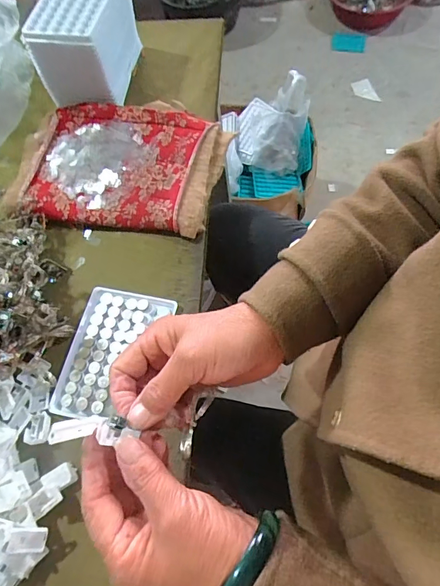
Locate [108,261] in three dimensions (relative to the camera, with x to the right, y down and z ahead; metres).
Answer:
(-0.123, -0.035, 0.439)

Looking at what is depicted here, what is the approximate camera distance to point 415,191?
0.954 feet

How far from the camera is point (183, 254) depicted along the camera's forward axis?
43.3cm

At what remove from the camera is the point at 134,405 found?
10.46 inches

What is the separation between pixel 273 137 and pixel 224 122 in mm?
168

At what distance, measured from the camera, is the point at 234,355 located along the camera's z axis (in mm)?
258

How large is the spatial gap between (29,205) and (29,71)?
215 millimetres

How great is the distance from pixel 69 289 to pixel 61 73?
26.8 centimetres

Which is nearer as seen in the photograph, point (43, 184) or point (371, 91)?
point (43, 184)

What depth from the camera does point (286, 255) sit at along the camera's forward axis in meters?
0.290

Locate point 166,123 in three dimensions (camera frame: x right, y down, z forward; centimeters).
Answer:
(-6.5, -20.7, 47.1)

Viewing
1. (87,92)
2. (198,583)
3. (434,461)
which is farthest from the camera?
(87,92)

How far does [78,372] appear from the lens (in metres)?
0.391

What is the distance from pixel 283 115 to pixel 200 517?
871 millimetres

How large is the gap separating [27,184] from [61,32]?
0.570 feet

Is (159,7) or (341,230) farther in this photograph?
(159,7)

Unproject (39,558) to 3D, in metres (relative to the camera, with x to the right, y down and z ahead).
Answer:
(-0.144, 0.211, 0.329)

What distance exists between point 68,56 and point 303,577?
1.758ft

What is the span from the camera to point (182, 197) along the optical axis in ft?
1.427

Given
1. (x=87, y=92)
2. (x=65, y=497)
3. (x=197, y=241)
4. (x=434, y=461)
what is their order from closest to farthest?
(x=434, y=461) < (x=65, y=497) < (x=197, y=241) < (x=87, y=92)

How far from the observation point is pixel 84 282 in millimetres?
432

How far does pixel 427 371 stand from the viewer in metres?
0.216

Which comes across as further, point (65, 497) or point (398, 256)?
point (65, 497)
